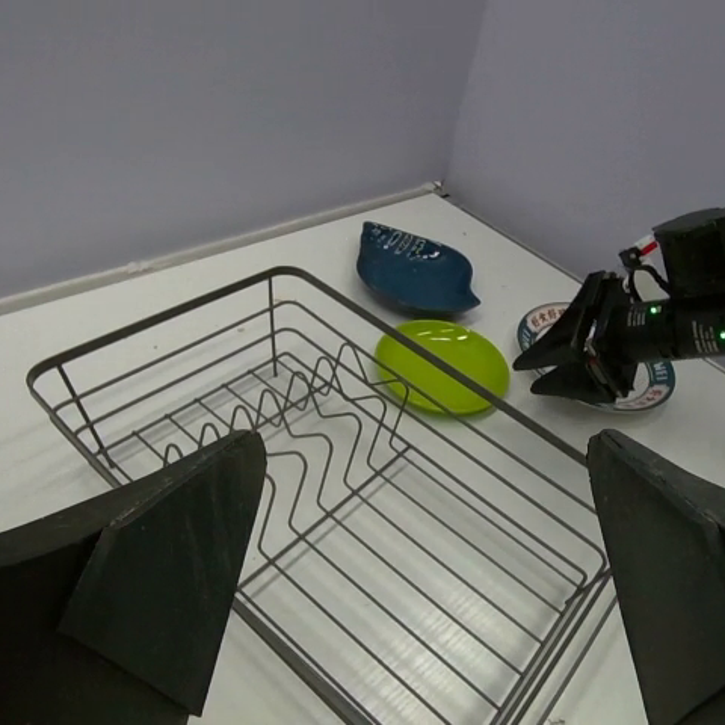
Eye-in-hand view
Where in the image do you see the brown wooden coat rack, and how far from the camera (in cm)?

no brown wooden coat rack in view

